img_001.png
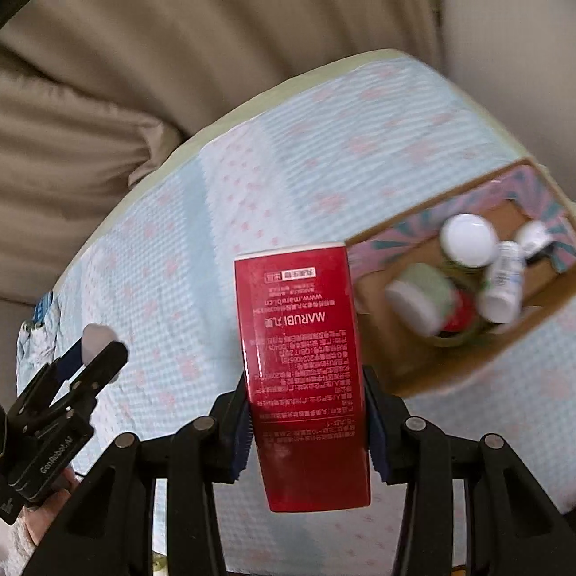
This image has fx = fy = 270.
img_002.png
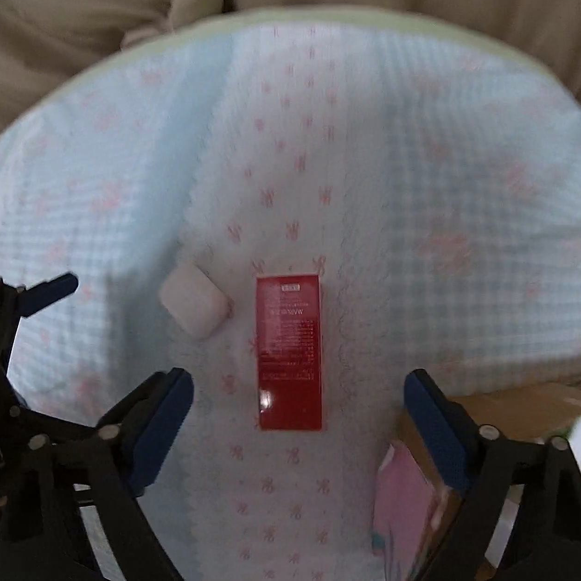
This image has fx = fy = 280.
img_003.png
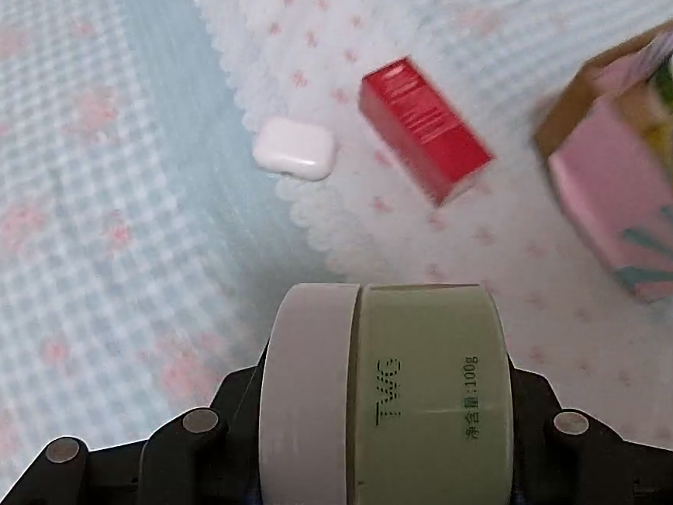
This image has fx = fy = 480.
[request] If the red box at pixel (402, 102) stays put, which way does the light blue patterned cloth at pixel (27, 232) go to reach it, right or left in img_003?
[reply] Right
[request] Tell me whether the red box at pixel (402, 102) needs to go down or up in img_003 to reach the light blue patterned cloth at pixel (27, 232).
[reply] Down
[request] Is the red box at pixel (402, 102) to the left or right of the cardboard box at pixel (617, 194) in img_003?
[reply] Left
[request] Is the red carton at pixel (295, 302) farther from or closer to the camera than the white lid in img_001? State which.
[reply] Closer
